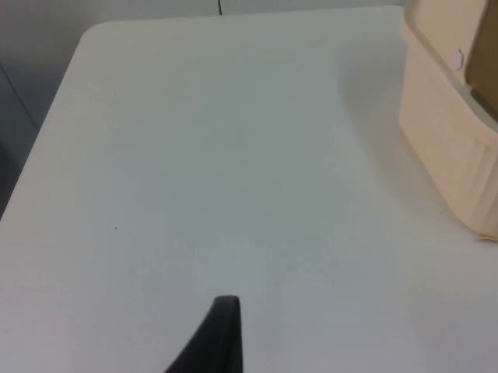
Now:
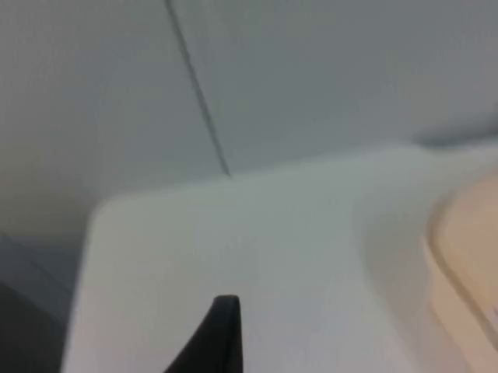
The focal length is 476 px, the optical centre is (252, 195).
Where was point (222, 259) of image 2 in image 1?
[204, 76]
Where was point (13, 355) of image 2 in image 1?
out of view
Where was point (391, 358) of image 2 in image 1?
[351, 153]
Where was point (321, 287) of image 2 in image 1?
[296, 102]
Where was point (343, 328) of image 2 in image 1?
[311, 130]
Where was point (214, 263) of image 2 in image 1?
[195, 78]
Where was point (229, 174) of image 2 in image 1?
[222, 15]
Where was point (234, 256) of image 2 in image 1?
[216, 74]
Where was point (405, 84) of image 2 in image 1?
out of view
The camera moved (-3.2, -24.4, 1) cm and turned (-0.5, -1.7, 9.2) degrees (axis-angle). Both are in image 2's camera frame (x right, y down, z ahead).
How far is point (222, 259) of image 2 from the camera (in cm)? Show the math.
Same point in image 1: (204, 76)
Lens distortion: small
With the camera's turn undone = (204, 76) rotated by (0.5, 1.7, -9.2) degrees = (199, 80)
Disparity in y = 80 - 259 = -179 px
Pixels from centre = 80 - 195 = -115 px
Depth = (focal length * move down - pixels from centre * move ahead) / disparity = (476 * (-24.4) - (-115) * 1) / (-179) = (-11614.4 - (-115)) / (-179) = -11499.4 / (-179) = 64.2 cm
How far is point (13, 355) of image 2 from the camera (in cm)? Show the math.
Same point in image 1: out of view, so can't triangulate
Estimated depth: about 100.0 cm
